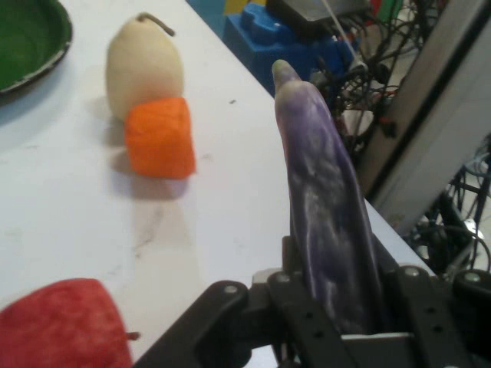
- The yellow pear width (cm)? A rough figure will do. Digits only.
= 6
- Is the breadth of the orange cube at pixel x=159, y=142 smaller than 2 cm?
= No
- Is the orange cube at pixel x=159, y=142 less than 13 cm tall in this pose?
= Yes
